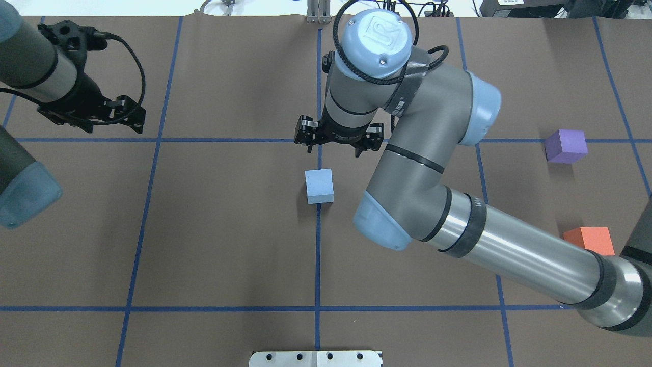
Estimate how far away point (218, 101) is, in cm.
93.7
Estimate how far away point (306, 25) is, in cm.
102.7
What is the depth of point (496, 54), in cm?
99.7
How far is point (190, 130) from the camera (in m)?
0.902
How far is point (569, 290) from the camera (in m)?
0.434
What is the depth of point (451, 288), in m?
0.777
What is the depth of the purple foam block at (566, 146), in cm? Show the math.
Edges: (566, 129), (566, 164)
Physical size: about 8.8 cm
Apparent size = 164 - 129 = 35 px
Focal length: about 360 px
Depth = focal length * physical size / apparent size = 360 * 8.8 / 35 = 90.5 cm
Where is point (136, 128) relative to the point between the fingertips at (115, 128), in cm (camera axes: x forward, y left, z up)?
-2.1, -5.0, -0.4
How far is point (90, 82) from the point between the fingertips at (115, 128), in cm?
14.2
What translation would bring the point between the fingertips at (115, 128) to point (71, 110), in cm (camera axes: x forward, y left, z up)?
-14.4, -2.1, 0.3
